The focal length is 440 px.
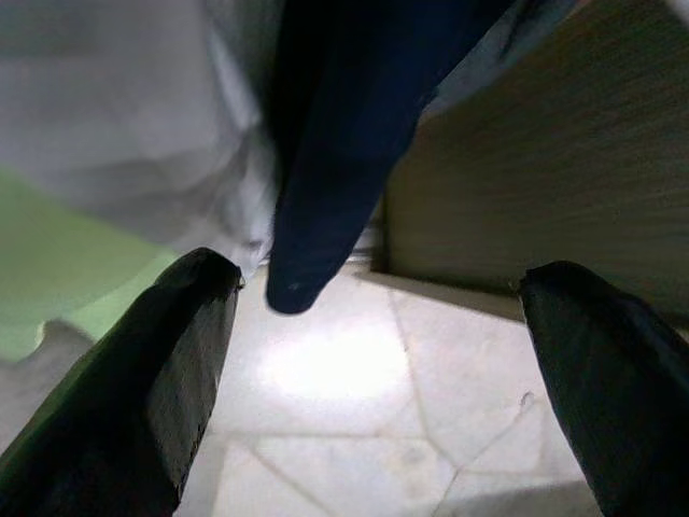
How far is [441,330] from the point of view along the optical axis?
30.40 inches

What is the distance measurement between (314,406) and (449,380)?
24.5 centimetres

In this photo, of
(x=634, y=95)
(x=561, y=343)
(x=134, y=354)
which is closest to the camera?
(x=134, y=354)

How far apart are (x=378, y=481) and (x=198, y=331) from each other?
2.598 ft

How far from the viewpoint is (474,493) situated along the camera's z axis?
0.80 m

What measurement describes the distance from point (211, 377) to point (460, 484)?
2.785 feet

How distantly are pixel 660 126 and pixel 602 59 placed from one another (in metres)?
0.05

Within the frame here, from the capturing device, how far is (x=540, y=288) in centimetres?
9.3

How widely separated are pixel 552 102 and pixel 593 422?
219 millimetres

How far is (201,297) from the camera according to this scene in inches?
2.99

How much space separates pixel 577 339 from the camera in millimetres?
79

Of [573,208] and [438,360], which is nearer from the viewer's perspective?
[573,208]

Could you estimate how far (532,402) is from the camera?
821mm

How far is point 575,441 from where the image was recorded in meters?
0.08

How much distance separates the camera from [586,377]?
7.6cm

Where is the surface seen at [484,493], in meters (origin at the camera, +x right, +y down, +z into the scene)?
(0.261, 0.447, 0.809)

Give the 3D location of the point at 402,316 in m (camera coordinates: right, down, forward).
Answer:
(0.099, 0.108, 0.755)

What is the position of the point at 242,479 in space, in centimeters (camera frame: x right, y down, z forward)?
(-16.7, 37.0, 71.1)

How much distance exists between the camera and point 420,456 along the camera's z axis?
776 mm

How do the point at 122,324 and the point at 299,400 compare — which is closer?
the point at 122,324

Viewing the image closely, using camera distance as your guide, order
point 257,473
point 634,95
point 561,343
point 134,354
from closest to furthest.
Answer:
point 134,354 < point 561,343 < point 634,95 < point 257,473

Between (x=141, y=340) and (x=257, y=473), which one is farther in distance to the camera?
(x=257, y=473)

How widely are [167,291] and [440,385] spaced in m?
0.77
